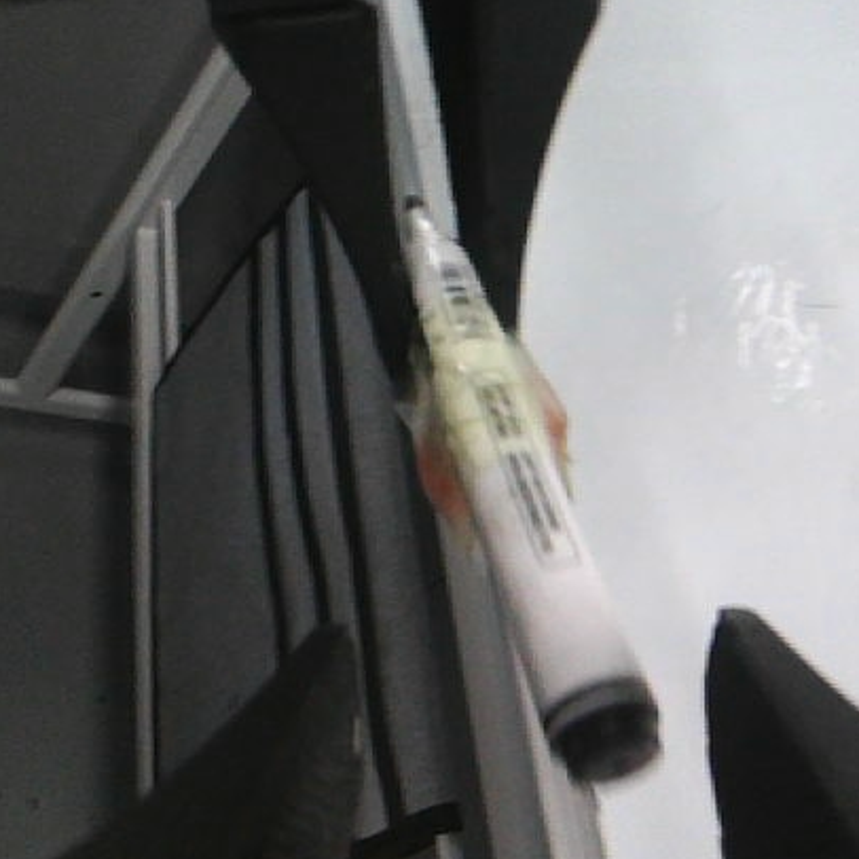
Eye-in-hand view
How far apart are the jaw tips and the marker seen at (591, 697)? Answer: Approximately 0.9 cm
